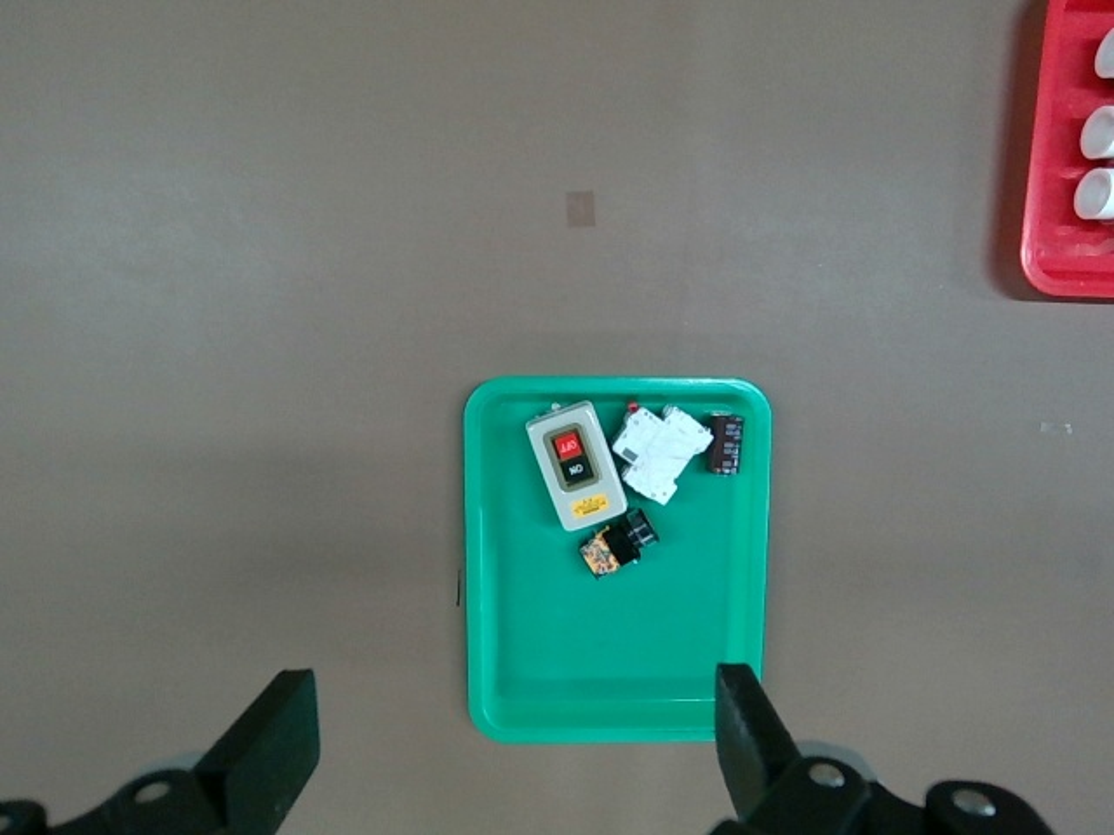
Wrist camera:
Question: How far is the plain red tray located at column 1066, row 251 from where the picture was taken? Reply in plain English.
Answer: Somewhere near 58.9cm.

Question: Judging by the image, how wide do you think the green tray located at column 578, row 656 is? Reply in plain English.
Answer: That'd be about 26.4cm.

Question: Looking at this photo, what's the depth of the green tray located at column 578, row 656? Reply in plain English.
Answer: It's 62.8cm away.

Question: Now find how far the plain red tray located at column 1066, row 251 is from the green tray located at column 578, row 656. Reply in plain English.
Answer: Approximately 56.7cm.

